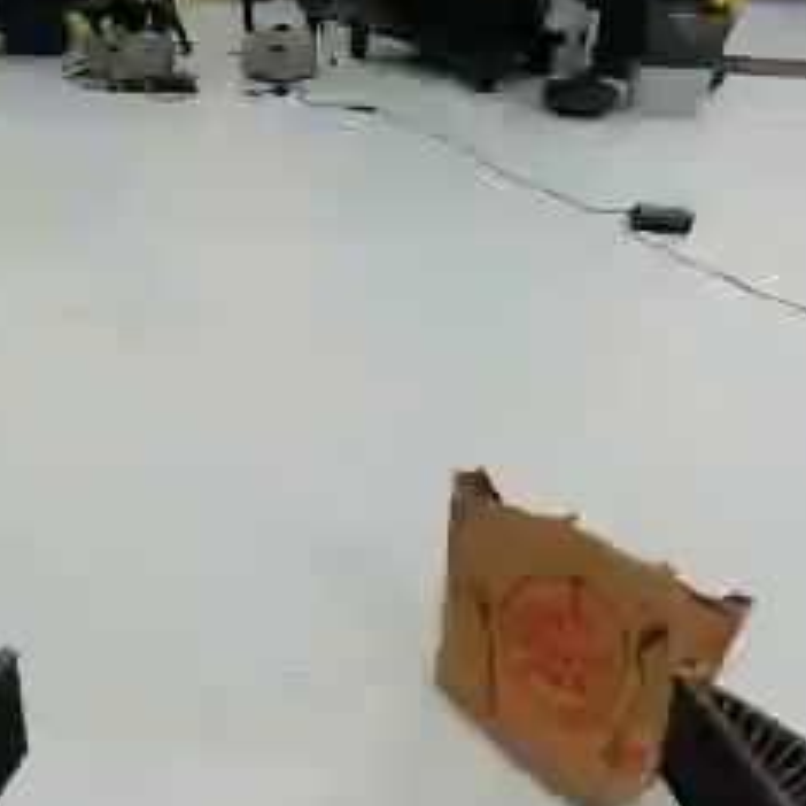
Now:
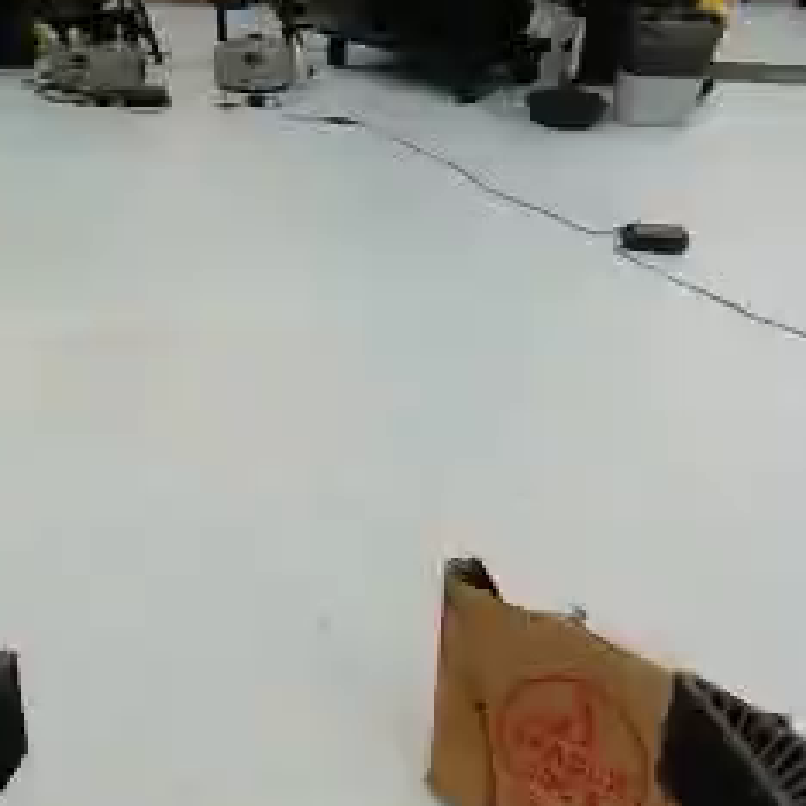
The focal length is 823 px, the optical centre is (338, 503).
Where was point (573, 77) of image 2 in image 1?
[587, 69]
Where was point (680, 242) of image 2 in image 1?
[685, 223]
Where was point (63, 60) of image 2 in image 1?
[96, 48]
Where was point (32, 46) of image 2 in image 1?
[66, 35]
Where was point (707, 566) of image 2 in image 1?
[698, 509]
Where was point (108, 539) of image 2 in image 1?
[145, 476]
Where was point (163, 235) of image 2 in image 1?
[192, 212]
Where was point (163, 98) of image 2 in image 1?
[190, 85]
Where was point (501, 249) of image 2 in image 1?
[513, 228]
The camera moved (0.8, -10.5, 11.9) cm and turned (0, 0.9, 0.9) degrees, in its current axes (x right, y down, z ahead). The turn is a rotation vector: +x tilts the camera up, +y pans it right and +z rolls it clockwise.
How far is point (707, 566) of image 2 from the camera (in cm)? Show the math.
Same point in image 1: (698, 509)
Lens distortion: small
Corrected for the turn = (698, 509) rotated by (0, -0.9, -0.9) degrees = (683, 503)
Disparity in y = 503 - 566 = -63 px
Pixels from centre = 503 - 503 = 0 px
Depth = (focal length × move down - pixels from centre × move ahead) / disparity = (823 × (-10.5) - 0 × 11.9) / (-63) = (-8641.5 - 0) / (-63) = -8641.5 / (-63) = 137.2 cm
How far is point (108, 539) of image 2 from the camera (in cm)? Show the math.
Same point in image 1: (145, 476)
Lens distortion: small
Corrected for the turn = (145, 476) rotated by (0, -0.9, -0.9) degrees = (131, 479)
Disparity in y = 479 - 539 = -60 px
Pixels from centre = 479 - 503 = -24 px
Depth = (focal length × move down - pixels from centre × move ahead) / disparity = (823 × (-10.5) - (-24) × 11.9) / (-60) = (-8641.5 - (-285.6)) / (-60) = -8355.9 / (-60) = 139.3 cm
